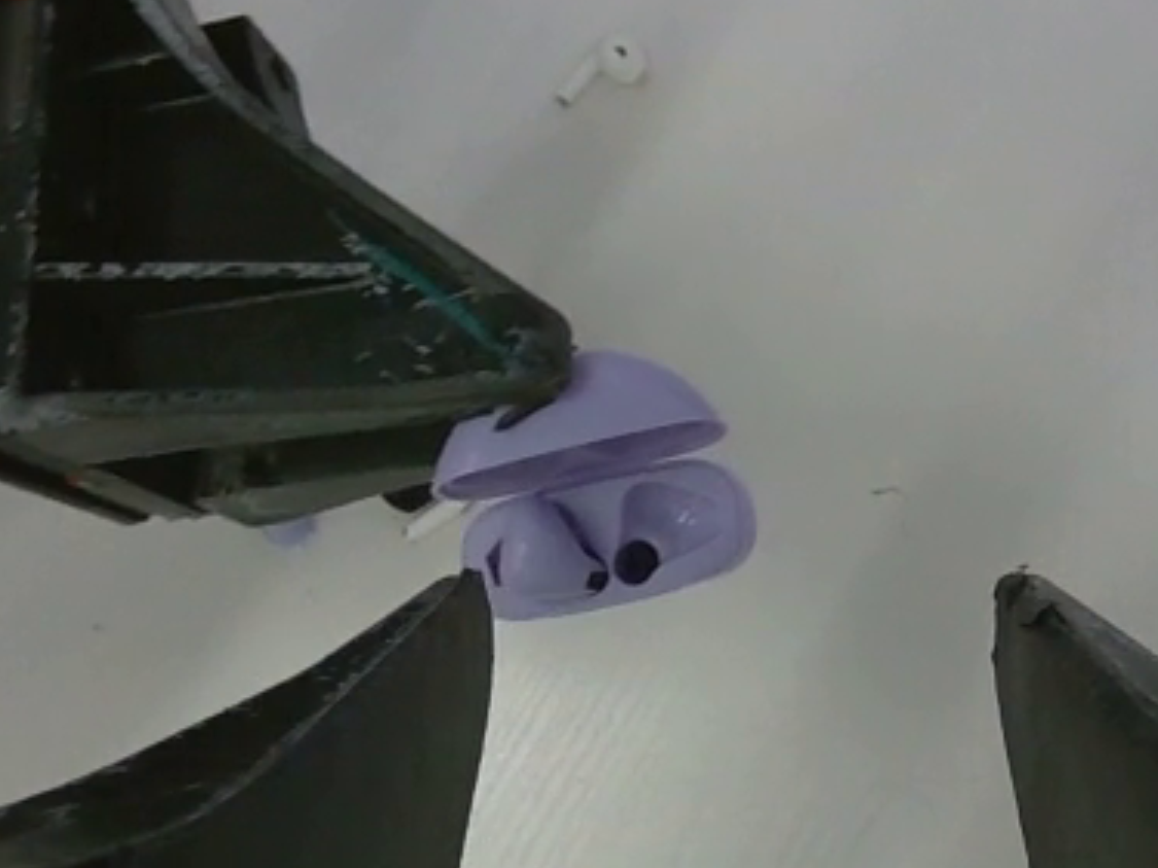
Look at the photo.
How wide must the gripper open to fit around the lilac charging case? Use mm. Tell me briefly. About 43 mm, judging by the image.
i need the depth for the lid at (628, 412)
Use mm. Tell me briefly. 181 mm, roughly.
Tell me the distance from the camera to the lilac charging case. Use mm. Tell me briefly. Its depth is about 195 mm.
